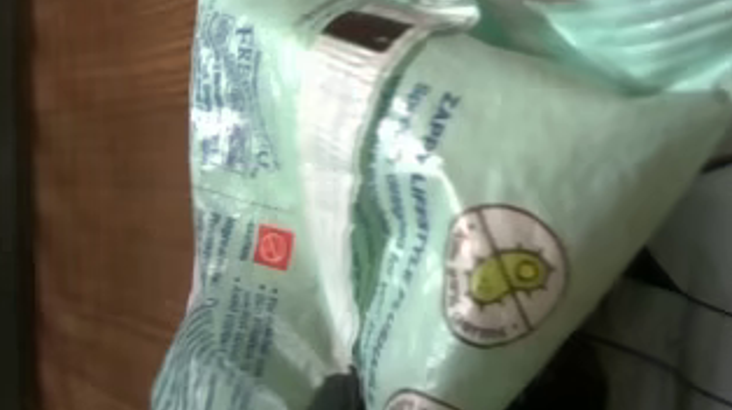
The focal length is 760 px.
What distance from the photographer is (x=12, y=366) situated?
1.075 feet

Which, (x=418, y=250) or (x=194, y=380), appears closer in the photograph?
(x=418, y=250)

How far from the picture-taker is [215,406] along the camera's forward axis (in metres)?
0.110

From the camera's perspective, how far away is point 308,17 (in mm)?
89

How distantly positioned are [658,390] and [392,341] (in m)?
0.035

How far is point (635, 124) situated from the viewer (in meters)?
0.068

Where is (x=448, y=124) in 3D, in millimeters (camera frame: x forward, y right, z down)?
(72, 8, -8)

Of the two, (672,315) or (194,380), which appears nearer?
(672,315)

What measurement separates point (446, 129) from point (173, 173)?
0.506 feet

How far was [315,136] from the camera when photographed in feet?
0.282

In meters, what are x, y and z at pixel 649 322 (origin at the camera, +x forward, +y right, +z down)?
(0.088, 0.033, 0.014)

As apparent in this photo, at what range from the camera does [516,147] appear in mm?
70

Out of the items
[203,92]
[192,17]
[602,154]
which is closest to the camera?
[602,154]

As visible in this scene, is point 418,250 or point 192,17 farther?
point 192,17

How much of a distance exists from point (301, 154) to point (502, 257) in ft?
0.101

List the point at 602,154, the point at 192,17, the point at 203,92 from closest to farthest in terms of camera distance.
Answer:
the point at 602,154
the point at 203,92
the point at 192,17

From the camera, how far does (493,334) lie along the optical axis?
70mm

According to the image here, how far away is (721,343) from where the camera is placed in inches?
3.22

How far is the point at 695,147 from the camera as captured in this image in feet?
0.228

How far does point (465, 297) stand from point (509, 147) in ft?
0.047

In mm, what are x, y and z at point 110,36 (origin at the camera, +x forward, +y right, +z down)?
(247, -82, -55)

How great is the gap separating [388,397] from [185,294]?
0.146 meters
